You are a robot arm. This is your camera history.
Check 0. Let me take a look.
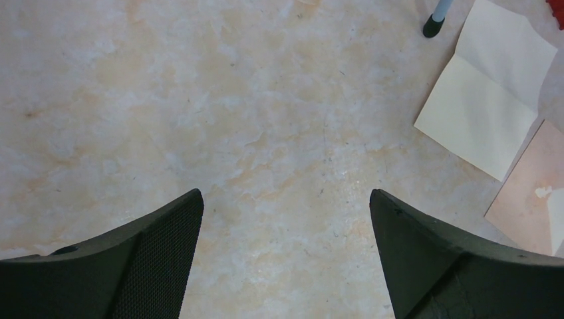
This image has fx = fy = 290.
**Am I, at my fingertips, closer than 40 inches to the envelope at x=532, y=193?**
Yep.

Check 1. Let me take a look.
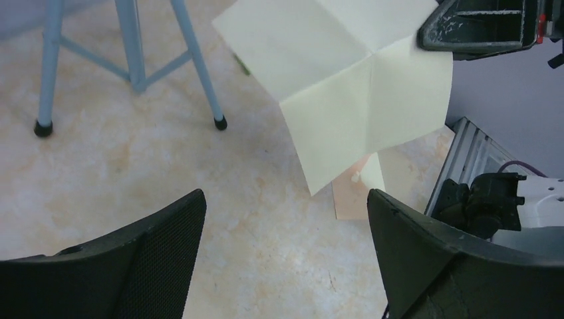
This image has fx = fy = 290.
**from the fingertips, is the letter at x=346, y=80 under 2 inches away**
Nope.

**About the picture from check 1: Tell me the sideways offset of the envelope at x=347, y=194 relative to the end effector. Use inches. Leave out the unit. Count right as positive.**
4.2

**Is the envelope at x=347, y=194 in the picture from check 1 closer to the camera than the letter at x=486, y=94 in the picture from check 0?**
Nope.

